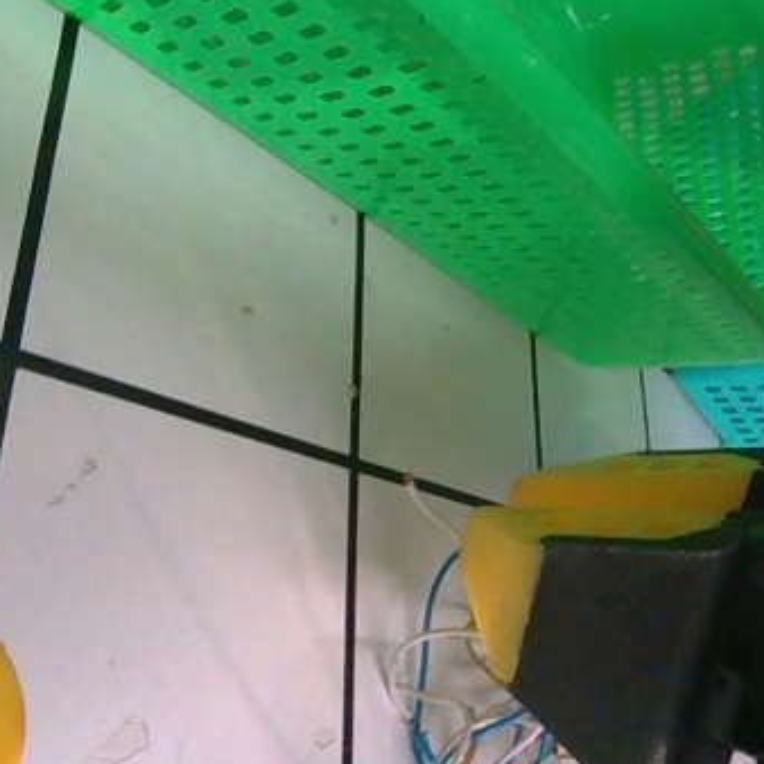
If this photo were cut into a left photo and a right photo, which one, left or right, would the green basket at [502, 28] mostly fit into?
right
Should the operator aim the camera further left or right to frame the green basket at [502, 28] in the middle?
right
Is the teal basket at [749, 403] more or less of a hazard to an arm working on the right side of the view than to one on the left?
more
